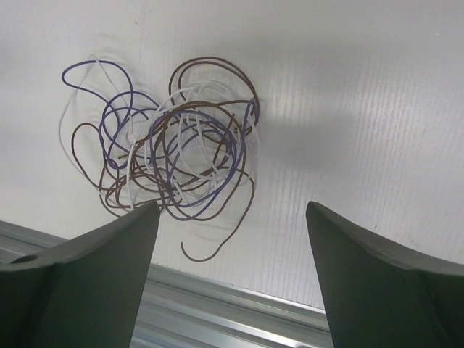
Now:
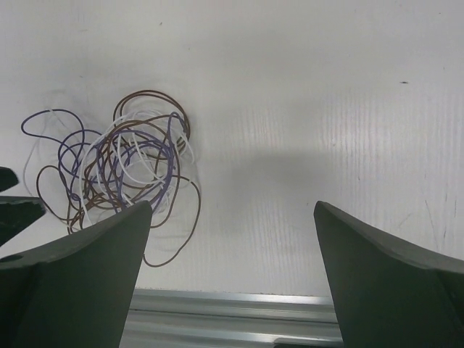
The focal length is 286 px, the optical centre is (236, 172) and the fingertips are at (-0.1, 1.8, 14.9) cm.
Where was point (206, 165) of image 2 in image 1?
[267, 157]
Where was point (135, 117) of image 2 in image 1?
[201, 95]
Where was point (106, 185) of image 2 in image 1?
[151, 162]
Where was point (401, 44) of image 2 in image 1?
out of view
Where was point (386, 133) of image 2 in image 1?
out of view
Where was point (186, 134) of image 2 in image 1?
[254, 120]
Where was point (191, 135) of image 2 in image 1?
[259, 122]
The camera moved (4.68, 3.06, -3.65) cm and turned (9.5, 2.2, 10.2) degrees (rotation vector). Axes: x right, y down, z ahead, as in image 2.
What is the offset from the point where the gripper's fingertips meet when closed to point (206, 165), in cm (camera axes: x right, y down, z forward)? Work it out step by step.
Same point in image 1: (267, 157)
Lens distortion: small
With the camera's turn undone = (267, 157) rotated by (-9.5, -2.2, -10.2) degrees = (257, 200)
Disparity in x = 257 - 206 = 51 px
Pixels from centre = 257 - 236 = 21 px
Depth = (focal length × move right - pixels from centre × move ahead) / disparity = (286 × 4.68 - 21 × (-3.65)) / 51 = (1338.48 - (-76.65)) / 51 = 1415.13 / 51 = 27.7 cm
Right of the camera = (x - centre x) × depth / focal length = (206 - 236) × 27.7 / 286 = -2.9 cm
Down from the camera = (y - centre y) × depth / focal length = (165 - 172) × 27.7 / 286 = -0.7 cm
From the fingertips = (right, down, depth) - fingertips = (-2.9, -0.7, 27.7) - (-0.1, 1.8, 14.9) = (-2.8, -2.5, 12.8) cm
Is that point where the fingertips would close? no
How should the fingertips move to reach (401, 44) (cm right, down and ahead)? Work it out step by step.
Same point in image 1: out of view, so can't triangulate
Estimated depth ≈ 22.7 cm
Right of the camera = (x - centre x) × depth / focal length = (401 - 236) × 22.7 / 286 = 13.1 cm
Down from the camera = (y - centre y) × depth / focal length = (44 - 172) × 22.7 / 286 = -10.2 cm
From the fingertips = (right, down, depth) - fingertips = (13.1, -10.2, 22.7) - (-0.1, 1.8, 14.9) = (13.2, -12.0, 7.8) cm
Is that point where the fingertips would close? no
